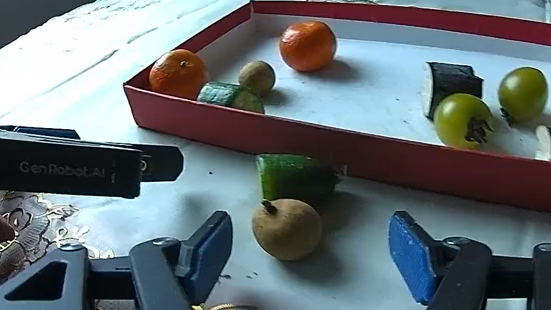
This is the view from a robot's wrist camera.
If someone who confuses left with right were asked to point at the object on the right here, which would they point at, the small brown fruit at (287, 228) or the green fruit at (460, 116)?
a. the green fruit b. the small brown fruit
b. the small brown fruit
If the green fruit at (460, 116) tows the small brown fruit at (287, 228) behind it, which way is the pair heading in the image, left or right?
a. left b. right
b. right
